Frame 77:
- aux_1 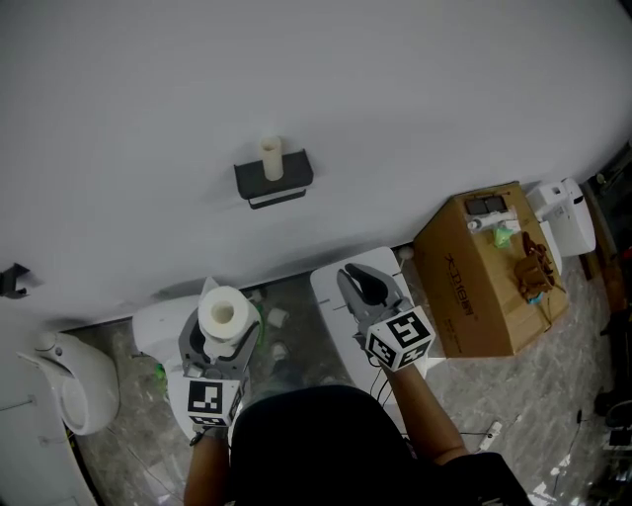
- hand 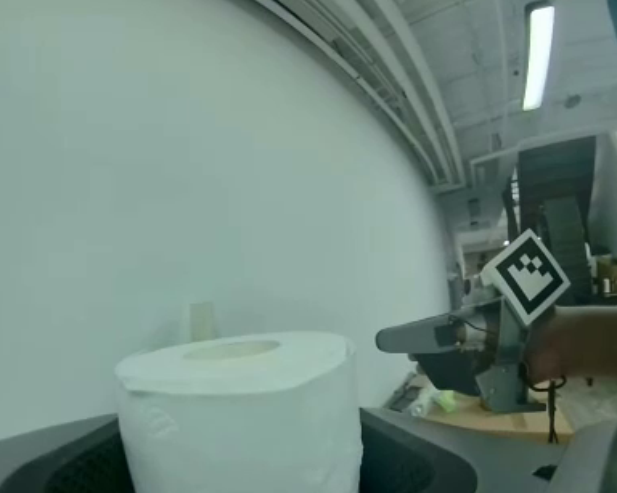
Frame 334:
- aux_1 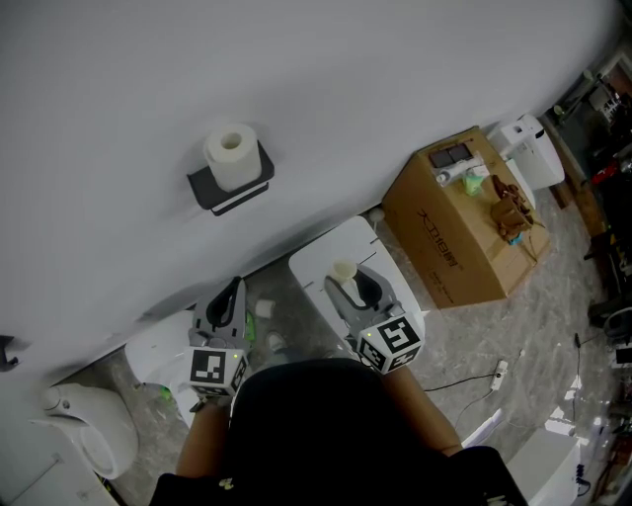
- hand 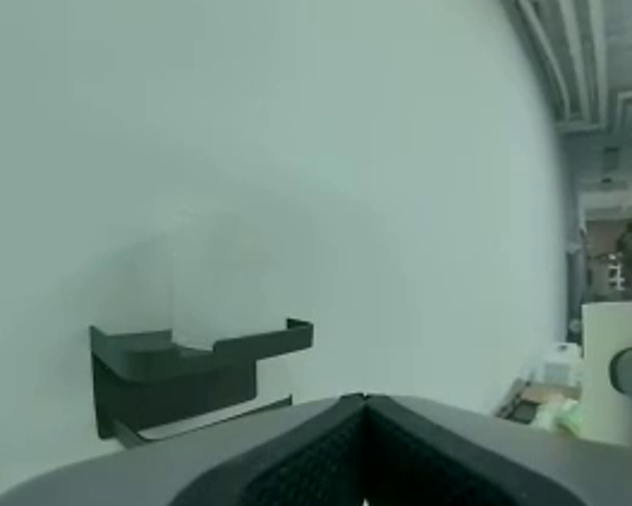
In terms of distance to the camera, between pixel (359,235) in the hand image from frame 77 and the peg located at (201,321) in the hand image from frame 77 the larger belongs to pixel (359,235) in the hand image from frame 77.
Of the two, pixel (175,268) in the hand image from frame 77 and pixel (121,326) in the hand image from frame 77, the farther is pixel (175,268) in the hand image from frame 77.
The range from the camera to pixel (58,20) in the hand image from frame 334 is 9.5 inches.
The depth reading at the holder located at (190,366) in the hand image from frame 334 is 9.4 inches.
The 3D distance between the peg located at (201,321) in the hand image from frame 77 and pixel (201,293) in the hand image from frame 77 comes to 4.4 inches.
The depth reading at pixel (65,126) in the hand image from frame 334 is 10.1 inches.
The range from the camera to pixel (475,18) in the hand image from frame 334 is 45.4 inches.
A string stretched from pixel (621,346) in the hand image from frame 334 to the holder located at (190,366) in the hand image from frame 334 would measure 10.5 inches.
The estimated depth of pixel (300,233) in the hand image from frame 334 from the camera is 18.1 inches.
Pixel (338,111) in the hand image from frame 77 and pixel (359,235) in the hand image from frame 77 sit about 29.7 inches from each other.
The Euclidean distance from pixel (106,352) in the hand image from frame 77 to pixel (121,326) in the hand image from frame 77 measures 1.9 inches.
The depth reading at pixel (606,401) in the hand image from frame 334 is 6.2 inches.
